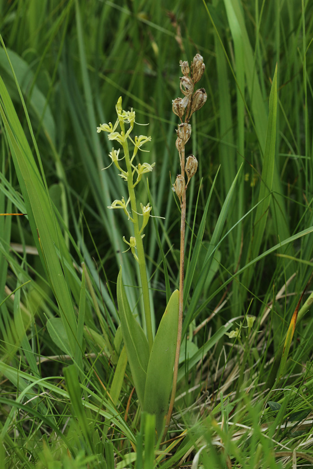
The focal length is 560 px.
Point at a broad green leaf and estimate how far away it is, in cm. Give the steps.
Pixel: (162, 362)
Opposite edges: (158, 433), (176, 289)
Apparent size = √((176 - 158)² + (433 - 289)²) = 145 px
Physical size ≈ 6.6 cm
Distance from the camera = focal length · physical size / apparent size = 560 · 6.6 / 145 = 25.5 cm
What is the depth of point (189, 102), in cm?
25.1
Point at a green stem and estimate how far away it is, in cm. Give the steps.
Pixel: (139, 247)
Opposite edges: (120, 122), (151, 347)
Apparent size = √((151 - 120)² + (347 - 122)²) = 227 px
Physical size ≈ 10.3 cm
Distance from the camera = focal length · physical size / apparent size = 560 · 10.3 / 227 = 25.4 cm
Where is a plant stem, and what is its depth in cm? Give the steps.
Pixel: (181, 297)
Opposite edges: (164, 437), (183, 145)
Apparent size = √((183 - 164)² + (437 - 145)²) = 293 px
Physical size ≈ 13.3 cm
Distance from the camera = focal length · physical size / apparent size = 560 · 13.3 / 293 = 25.4 cm
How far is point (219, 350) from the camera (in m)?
0.34
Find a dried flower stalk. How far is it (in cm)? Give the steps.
Pixel: (181, 184)
Opposite edges: (163, 436), (196, 53)
Apparent size = √((196 - 163)² + (436 - 53)²) = 384 px
Physical size ≈ 17.2 cm
Distance from the camera = focal length · physical size / apparent size = 560 · 17.2 / 384 = 25.1 cm
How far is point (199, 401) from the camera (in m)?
0.30
